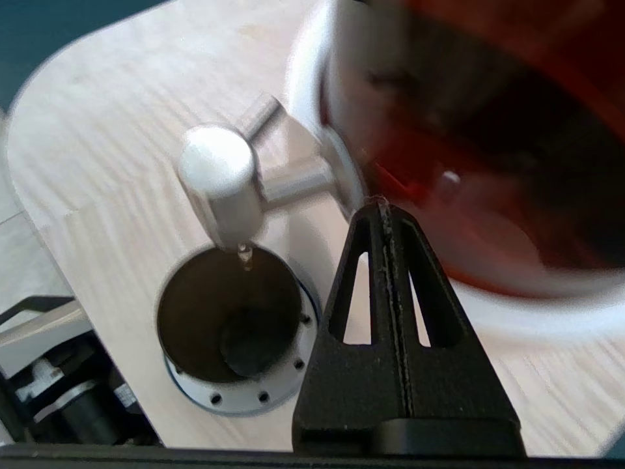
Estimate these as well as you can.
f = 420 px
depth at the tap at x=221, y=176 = 5 in
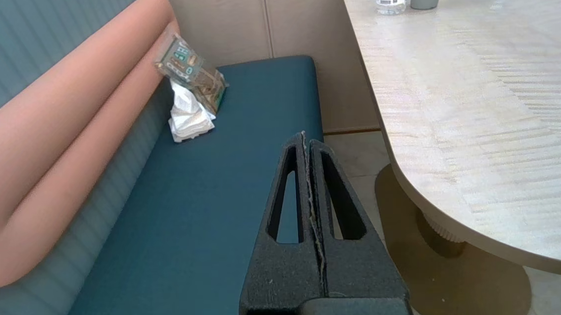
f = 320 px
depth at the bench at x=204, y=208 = 31 in
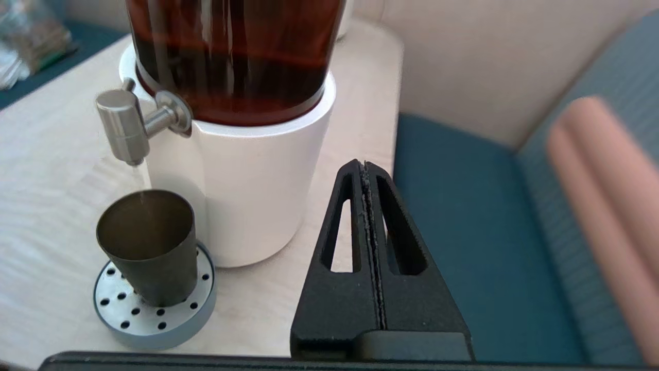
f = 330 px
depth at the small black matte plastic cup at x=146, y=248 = 13 in
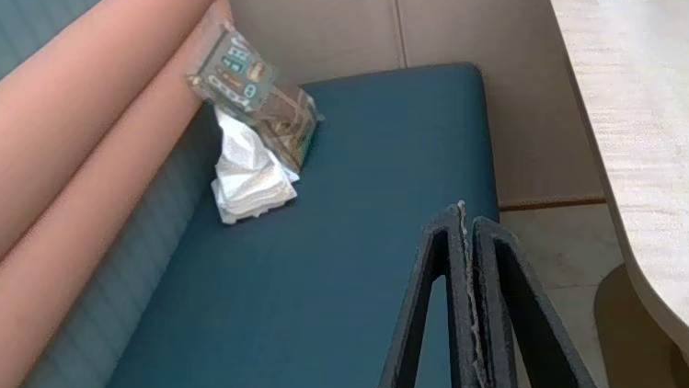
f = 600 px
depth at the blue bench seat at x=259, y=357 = 31 in
